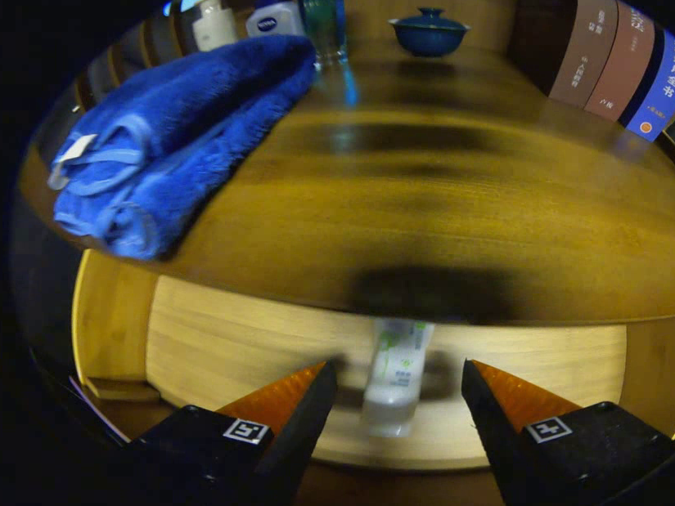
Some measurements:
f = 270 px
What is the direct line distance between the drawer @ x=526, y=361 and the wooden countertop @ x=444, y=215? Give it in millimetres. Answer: 107
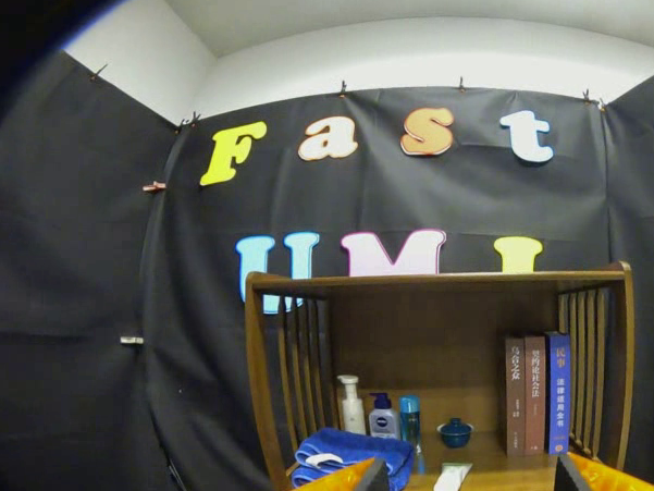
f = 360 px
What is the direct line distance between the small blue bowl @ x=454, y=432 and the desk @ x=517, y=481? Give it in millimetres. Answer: 196
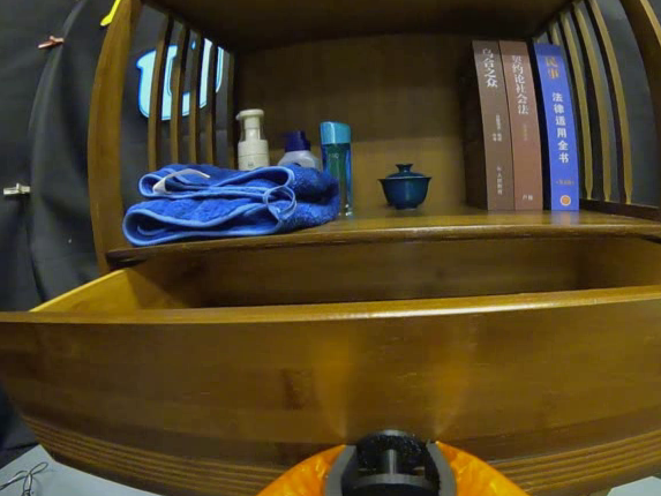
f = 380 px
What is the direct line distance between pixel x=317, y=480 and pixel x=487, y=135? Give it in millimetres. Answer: 438
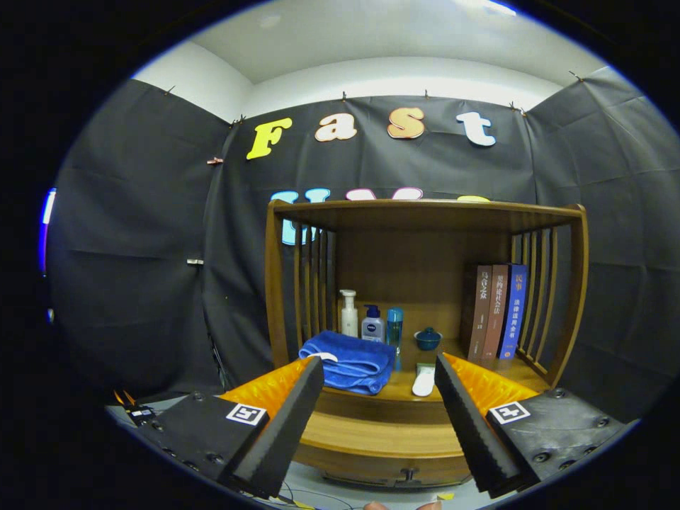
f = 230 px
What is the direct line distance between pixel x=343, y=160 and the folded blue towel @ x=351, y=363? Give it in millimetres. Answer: 1047
